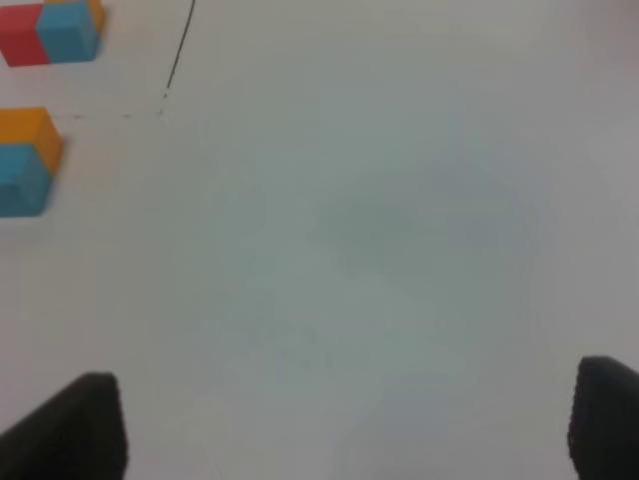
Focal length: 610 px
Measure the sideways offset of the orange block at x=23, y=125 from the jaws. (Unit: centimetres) left: 19.9cm
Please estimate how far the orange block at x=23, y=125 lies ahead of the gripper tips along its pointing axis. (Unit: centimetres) 33.0cm
